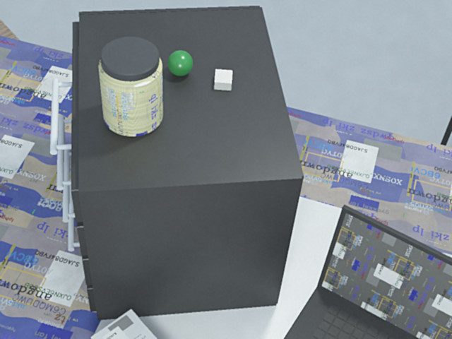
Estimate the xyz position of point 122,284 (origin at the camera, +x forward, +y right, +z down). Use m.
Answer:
(1.235, -0.169, 0.189)

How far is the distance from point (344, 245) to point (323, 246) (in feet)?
0.558

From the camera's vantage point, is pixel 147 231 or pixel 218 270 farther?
pixel 218 270

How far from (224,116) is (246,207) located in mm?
146

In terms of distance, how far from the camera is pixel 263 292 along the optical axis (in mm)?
1308

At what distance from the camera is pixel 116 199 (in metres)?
1.064

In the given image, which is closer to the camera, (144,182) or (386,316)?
(144,182)

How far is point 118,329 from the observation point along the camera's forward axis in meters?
1.220

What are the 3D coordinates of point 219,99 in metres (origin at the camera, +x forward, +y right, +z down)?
(1.177, -0.010, -0.109)

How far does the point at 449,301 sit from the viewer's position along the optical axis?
1214 mm

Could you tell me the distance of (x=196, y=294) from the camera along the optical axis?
1.285m

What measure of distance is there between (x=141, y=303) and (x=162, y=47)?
43.2cm

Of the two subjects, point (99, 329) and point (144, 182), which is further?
point (99, 329)

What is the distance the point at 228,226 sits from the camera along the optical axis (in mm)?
1147

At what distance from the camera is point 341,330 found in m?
1.310

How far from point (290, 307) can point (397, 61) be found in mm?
1884

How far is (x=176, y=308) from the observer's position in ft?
4.312
